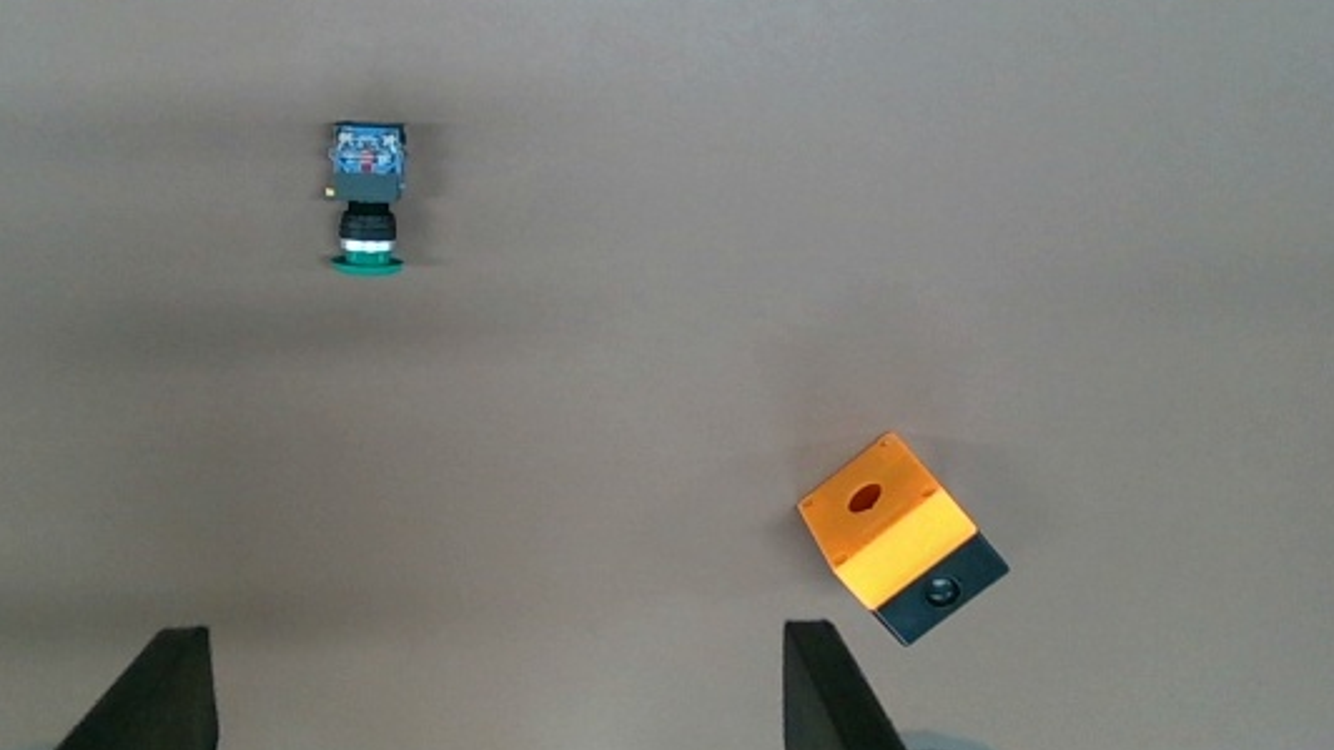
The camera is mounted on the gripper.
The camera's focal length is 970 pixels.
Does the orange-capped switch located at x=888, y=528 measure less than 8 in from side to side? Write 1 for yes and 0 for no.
1
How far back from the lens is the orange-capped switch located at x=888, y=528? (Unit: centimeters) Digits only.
50
